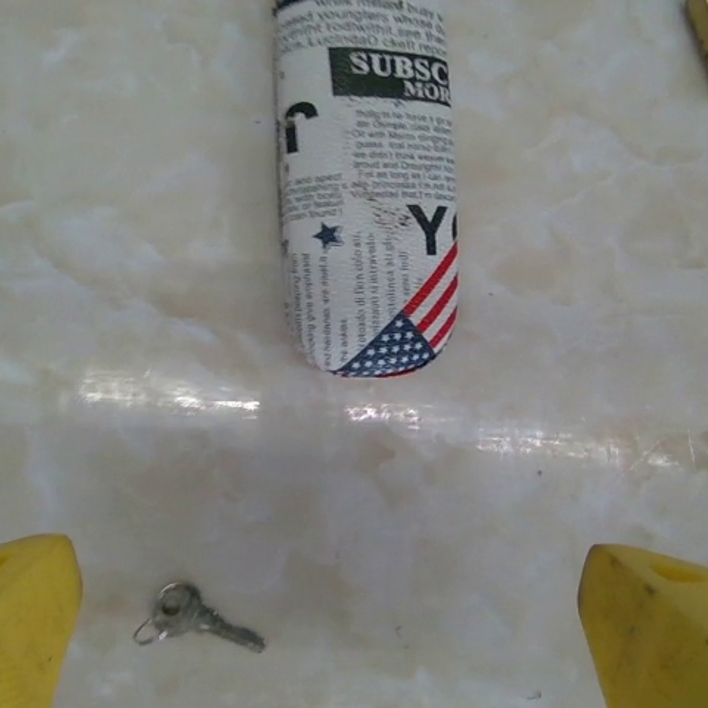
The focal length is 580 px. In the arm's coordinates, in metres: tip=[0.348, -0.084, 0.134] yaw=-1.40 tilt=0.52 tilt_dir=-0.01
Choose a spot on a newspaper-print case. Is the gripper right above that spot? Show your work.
Newspaper-print case: at (366, 177)
Spot straight below the gripper: (296, 470)
Offset right in the picture ≈ 0.019 m
Offset up in the picture ≈ 0.096 m
Picture right, in the arm's axes = (cos(yaw), sin(yaw)) = (cos(-1.40), sin(-1.40)) = (0.170, -0.985)
Picture up, in the arm's axes = (-sin(yaw), cos(yaw)) = (0.985, 0.170)
Move = offset right · picture right + offset up · picture up = 0.019 · (0.170, -0.985) + 0.096 · (0.985, 0.170) = (0.098, -0.002) m
Target = tip + move = (0.348, -0.084) + (0.098, -0.002) = (0.446, -0.086) m
Distance to move = √(0.098² + (-0.002)²) = 0.098 m
Lined up (within 0.02 m)? 0.098 ≥ 0.02, so no
